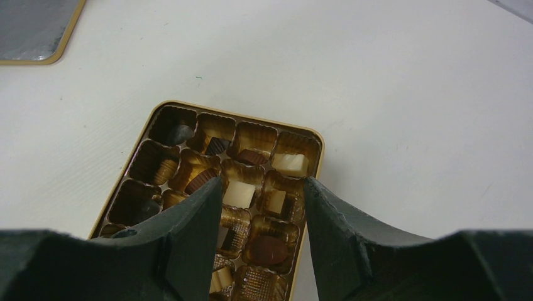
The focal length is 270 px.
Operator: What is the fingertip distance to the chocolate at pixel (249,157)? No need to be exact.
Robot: That's about 13 centimetres.
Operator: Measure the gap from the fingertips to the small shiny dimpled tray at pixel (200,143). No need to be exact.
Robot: Estimated at 16 centimetres.
